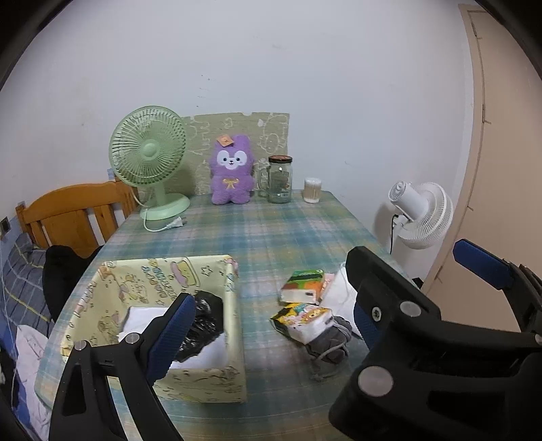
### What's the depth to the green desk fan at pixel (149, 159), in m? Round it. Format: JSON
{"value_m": 0.42}

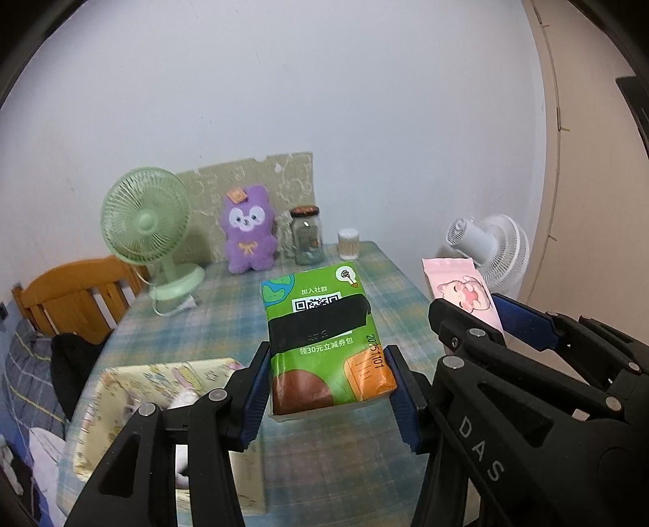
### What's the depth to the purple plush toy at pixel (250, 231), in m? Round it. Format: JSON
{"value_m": 0.58}

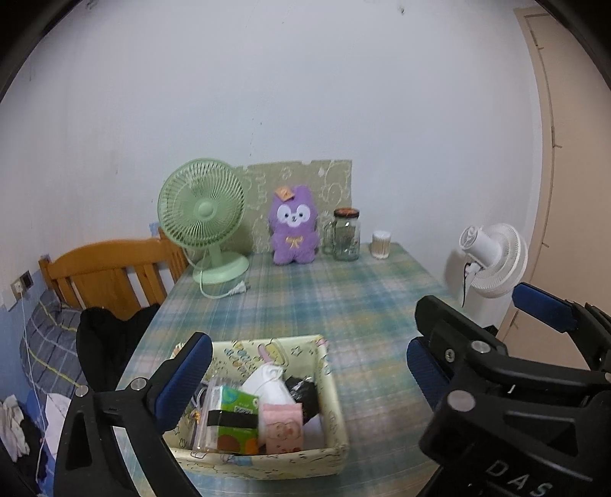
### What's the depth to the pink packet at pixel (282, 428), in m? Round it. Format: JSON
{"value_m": 0.20}

